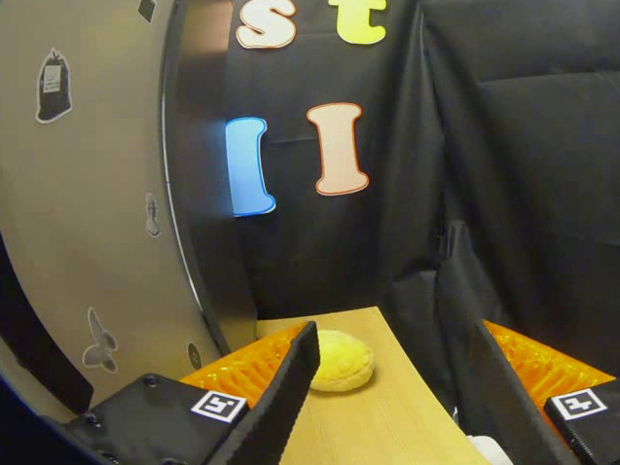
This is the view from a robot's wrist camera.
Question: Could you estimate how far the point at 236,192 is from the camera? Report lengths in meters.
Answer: roughly 0.84m

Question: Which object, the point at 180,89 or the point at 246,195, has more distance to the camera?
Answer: the point at 246,195

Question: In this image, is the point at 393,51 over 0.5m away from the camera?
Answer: yes

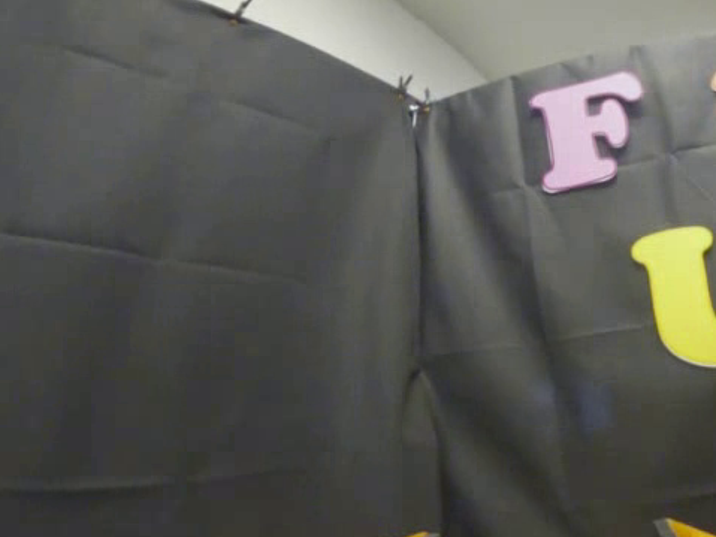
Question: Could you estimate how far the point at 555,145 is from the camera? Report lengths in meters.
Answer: roughly 1.10m

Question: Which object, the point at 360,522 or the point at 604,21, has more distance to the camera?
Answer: the point at 604,21

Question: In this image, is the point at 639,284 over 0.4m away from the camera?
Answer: yes

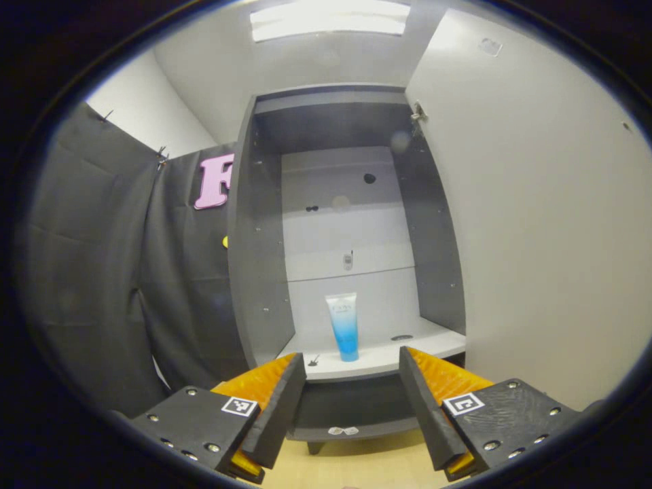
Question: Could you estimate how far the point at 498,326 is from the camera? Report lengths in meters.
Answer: roughly 0.22m

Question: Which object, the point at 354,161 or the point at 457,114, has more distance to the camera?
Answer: the point at 354,161

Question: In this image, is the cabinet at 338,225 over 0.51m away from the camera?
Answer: yes

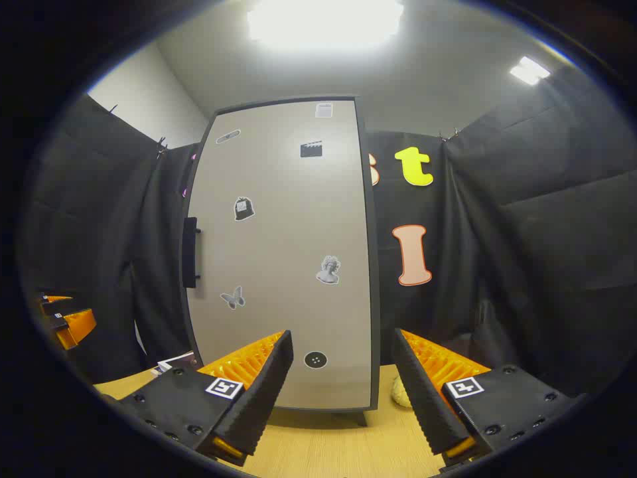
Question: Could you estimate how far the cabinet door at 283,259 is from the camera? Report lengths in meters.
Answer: roughly 0.36m

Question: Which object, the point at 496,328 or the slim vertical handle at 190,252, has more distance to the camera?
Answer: the point at 496,328

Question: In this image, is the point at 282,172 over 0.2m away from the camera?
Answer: yes

